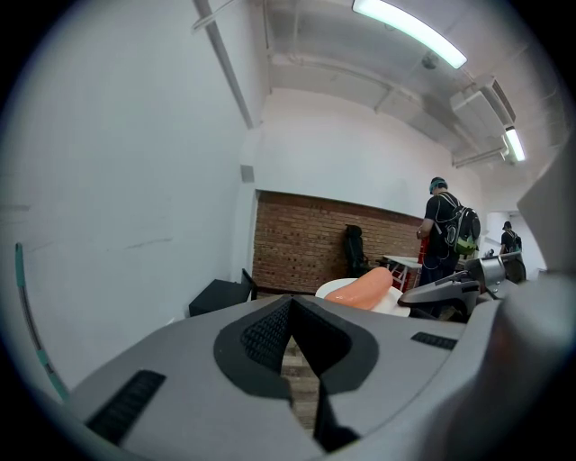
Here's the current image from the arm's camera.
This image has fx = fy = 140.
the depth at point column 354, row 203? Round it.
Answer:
1.7 m.
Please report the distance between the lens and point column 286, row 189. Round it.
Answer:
1.6 m.
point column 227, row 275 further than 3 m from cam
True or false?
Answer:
False.
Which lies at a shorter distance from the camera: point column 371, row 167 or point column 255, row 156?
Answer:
Point column 255, row 156.
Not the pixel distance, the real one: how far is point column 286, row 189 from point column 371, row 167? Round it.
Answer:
1.2 m.
